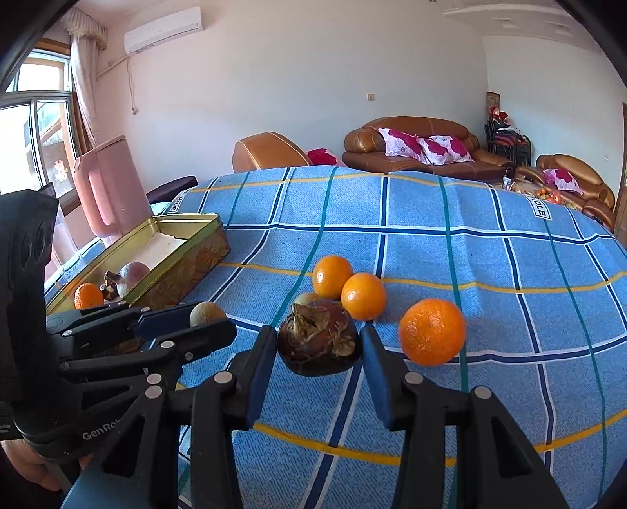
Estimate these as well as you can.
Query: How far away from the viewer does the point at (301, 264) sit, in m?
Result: Approx. 0.266 m
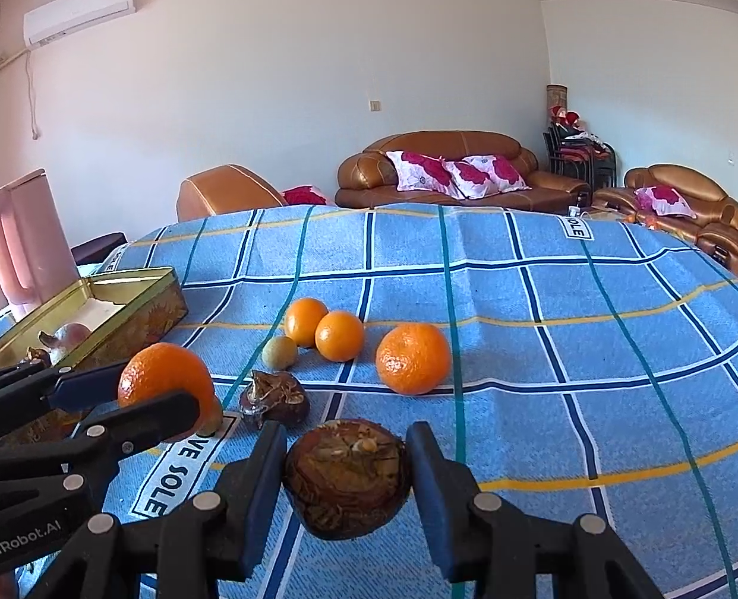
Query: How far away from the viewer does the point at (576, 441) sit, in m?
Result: Approx. 0.175 m
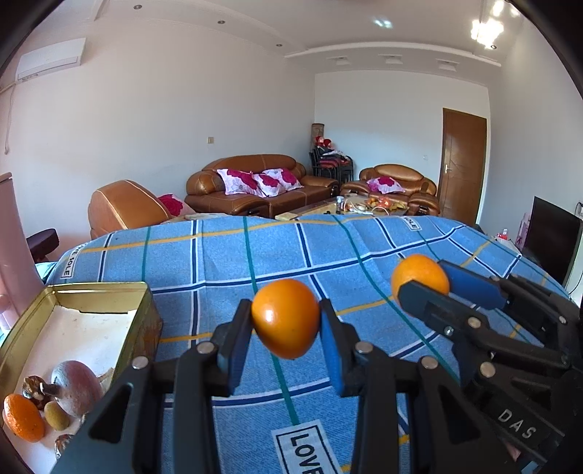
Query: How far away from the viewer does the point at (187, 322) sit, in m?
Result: Approx. 0.229 m
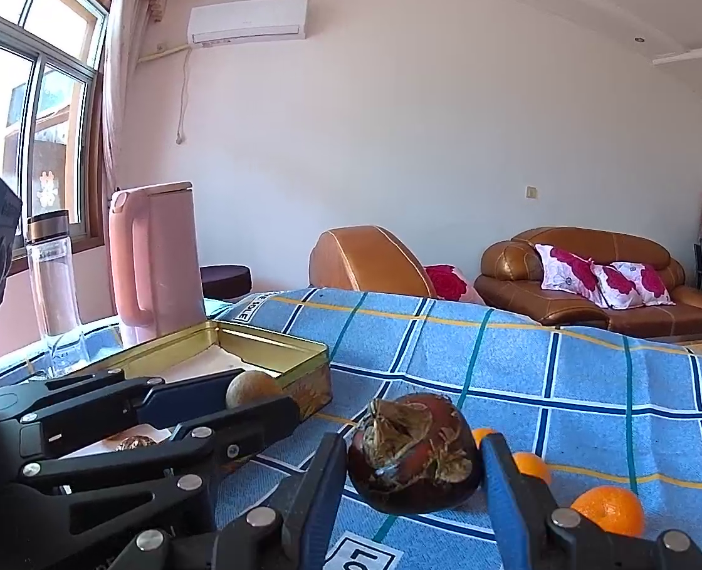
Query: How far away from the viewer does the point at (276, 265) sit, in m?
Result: Approx. 2.601 m
